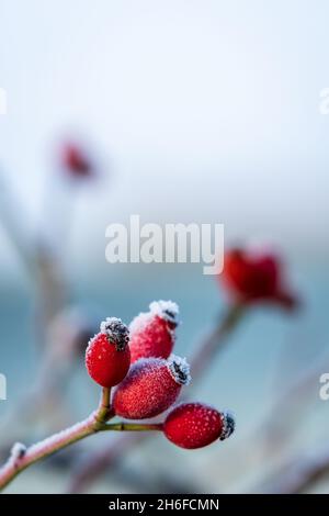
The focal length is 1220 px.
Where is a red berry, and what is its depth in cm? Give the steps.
Position in the image: (150, 388)
Endpoints: (115, 412), (185, 362)
Apparent span = √((185 - 115)² + (412 - 362)²) = 86 px
Real span ≈ 2.1 cm
Distance from the camera = focal length × real span / apparent span = 1220 × 2.1 / 86 = 29.8 cm
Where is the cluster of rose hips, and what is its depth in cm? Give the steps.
Position in the image: (152, 377)
Endpoints: (105, 321), (208, 444)
Apparent span = √((208 - 105)² + (444 - 321)²) = 160 px
Real span ≈ 4.0 cm
Distance from the camera = focal length × real span / apparent span = 1220 × 4.0 / 160 = 30.5 cm
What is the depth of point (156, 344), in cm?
31.4
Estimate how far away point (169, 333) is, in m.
0.317
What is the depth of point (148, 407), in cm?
29.8
